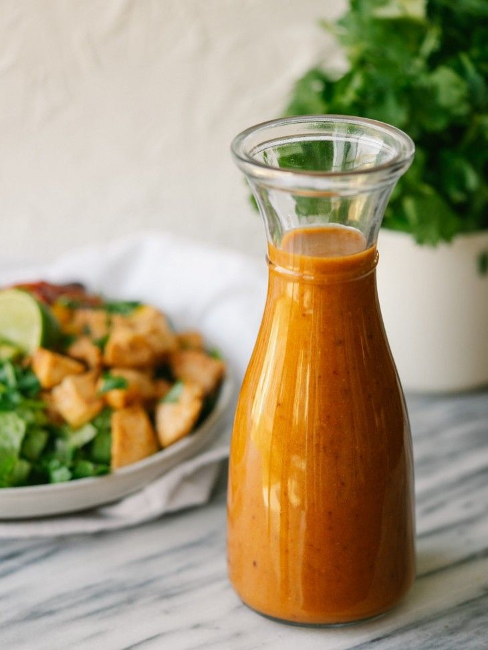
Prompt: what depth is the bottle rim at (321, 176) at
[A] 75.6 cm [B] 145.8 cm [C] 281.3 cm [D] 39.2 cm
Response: D

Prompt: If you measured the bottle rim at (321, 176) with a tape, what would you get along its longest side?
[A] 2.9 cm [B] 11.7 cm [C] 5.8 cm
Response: C

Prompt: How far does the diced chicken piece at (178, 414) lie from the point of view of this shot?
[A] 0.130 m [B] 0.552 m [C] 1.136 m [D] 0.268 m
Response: B

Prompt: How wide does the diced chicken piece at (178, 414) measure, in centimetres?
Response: 1.8 cm.

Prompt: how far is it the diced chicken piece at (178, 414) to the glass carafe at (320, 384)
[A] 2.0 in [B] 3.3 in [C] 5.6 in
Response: C

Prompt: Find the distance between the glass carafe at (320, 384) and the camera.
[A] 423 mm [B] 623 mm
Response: A

